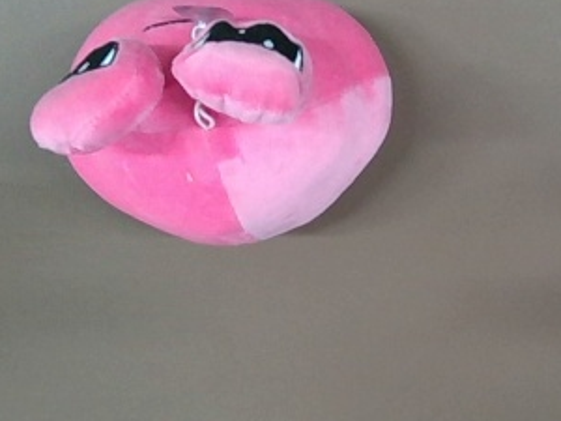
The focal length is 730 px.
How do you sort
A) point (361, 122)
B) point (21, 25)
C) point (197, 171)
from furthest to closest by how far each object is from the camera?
point (21, 25), point (361, 122), point (197, 171)

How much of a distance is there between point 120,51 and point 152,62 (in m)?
0.013

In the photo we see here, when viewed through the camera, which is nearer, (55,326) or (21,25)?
(21,25)

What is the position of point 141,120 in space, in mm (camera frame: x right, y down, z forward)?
(-57, -37, 321)

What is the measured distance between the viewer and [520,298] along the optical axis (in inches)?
19.97

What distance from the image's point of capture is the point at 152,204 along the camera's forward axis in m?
0.390

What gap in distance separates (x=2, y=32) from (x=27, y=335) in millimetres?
217

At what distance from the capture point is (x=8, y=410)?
590 millimetres

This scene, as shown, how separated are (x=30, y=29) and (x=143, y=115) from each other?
234 millimetres

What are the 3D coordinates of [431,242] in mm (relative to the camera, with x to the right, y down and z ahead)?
(107, 23, 507)

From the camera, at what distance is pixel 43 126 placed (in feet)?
1.029

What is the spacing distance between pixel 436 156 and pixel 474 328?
0.132 metres

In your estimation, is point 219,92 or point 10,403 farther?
point 10,403

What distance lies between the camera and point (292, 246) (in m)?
0.523

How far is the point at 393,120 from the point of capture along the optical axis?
491mm

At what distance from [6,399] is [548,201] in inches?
17.11

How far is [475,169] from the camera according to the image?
49.0 cm

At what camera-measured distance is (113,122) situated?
30.8cm

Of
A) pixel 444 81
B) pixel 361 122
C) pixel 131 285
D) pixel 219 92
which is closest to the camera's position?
pixel 219 92

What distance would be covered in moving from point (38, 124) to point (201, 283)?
244 mm

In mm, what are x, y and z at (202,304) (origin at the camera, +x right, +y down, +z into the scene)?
(-55, 69, 544)

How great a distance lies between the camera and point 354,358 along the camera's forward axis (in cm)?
53.8

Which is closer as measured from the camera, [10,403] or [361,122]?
[361,122]
